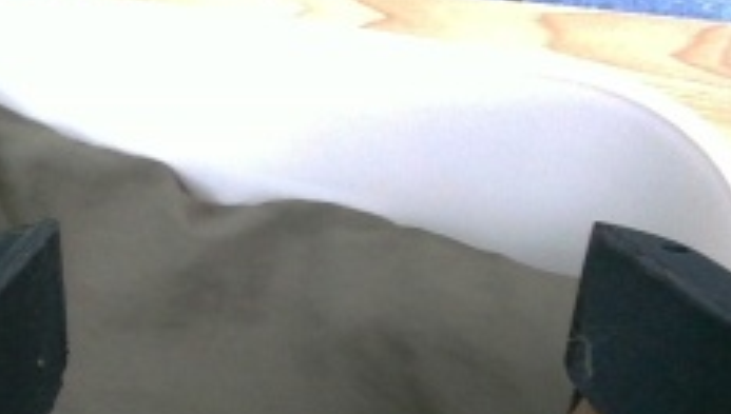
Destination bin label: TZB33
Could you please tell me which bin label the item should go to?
Bin TZB33
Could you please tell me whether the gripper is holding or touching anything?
The gripper's jaws are open with nothing clearly held between them, though they are close to the grey-brown cloth and I can't tell if they touch it.
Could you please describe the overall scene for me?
This is a close-up view past two dark gripper jaws, one on each side of the frame. A wrinkled grey-brown cloth fills the lower part, lying against a smooth white surface with a rounded corner that looks like the inside of a tub or sink. Beyond it is a light wood-grain surface, with a patch of blue in the top right corner.
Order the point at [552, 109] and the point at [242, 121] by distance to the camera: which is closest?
the point at [552, 109]
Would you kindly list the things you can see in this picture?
I can see two dark gripper jaws, a grey-brown cloth, a smooth white container-like surface, a light wood-grain surface and a bit of blue at the top.
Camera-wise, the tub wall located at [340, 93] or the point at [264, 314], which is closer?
the tub wall located at [340, 93]
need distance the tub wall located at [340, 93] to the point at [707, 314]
approx. 10.8 centimeters
